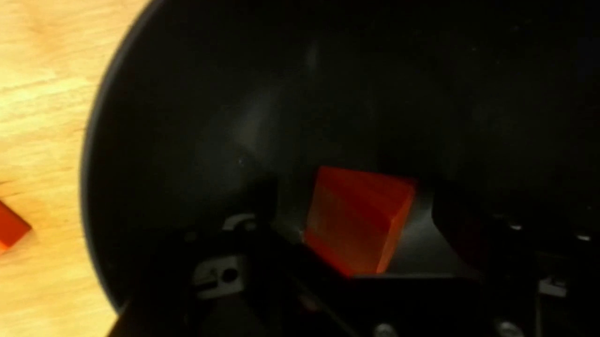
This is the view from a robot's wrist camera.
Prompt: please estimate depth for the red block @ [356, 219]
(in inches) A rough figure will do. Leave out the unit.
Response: 5

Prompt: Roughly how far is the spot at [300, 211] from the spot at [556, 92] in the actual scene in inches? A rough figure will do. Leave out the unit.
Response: 4

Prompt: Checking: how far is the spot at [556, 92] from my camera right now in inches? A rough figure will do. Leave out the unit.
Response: 5

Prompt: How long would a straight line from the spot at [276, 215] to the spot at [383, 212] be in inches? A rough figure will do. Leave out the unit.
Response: 2

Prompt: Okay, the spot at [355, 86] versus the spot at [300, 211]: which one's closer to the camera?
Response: spot at [355, 86]

